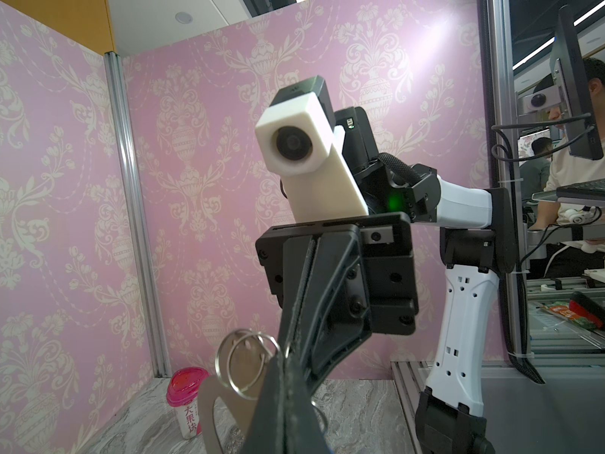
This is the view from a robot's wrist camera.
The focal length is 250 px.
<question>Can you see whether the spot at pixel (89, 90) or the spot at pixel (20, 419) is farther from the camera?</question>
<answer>the spot at pixel (89, 90)</answer>
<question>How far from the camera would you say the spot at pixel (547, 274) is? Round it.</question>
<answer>112 centimeters</answer>
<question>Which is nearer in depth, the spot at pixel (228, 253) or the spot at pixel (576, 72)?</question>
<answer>the spot at pixel (576, 72)</answer>
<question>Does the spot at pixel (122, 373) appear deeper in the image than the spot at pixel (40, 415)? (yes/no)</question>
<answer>yes</answer>
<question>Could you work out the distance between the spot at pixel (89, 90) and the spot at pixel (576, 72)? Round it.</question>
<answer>106 centimeters</answer>
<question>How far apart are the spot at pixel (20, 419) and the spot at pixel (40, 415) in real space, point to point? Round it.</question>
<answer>3 centimeters</answer>
